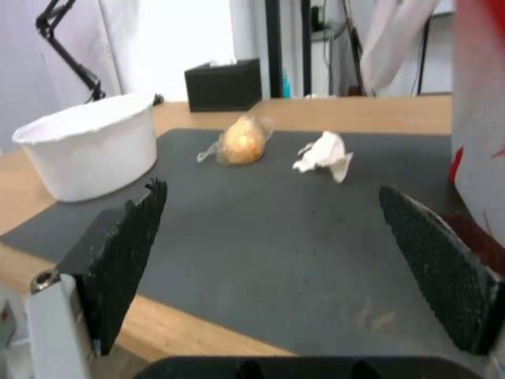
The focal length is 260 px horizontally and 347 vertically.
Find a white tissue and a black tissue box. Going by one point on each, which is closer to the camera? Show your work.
White tissue: at (326, 151), depth: about 41.8 cm
Black tissue box: at (230, 87), depth: about 73.4 cm
Comparison: 41.8 < 73.4
Closer: white tissue
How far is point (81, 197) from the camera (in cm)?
42.4
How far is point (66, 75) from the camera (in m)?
1.121
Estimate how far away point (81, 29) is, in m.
0.990
